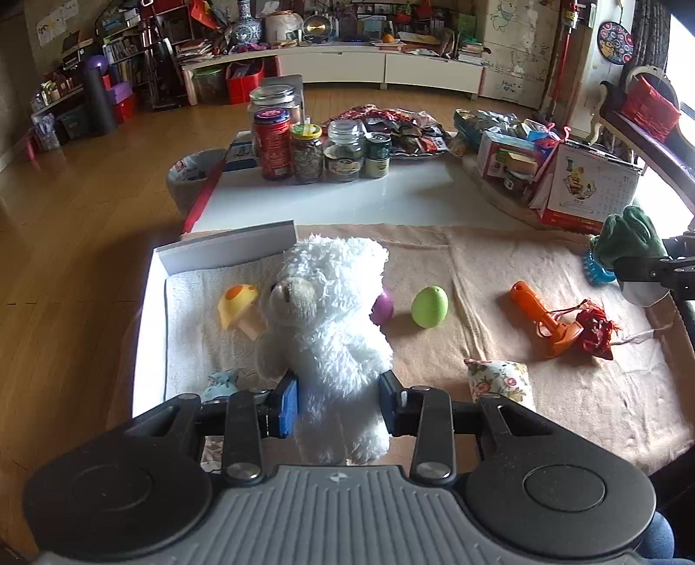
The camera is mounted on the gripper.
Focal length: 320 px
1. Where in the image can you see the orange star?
This photo doesn't show any orange star.
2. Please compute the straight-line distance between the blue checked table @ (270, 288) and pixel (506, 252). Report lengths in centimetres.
The camera can't see the blue checked table from here.
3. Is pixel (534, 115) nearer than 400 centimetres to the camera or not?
Yes
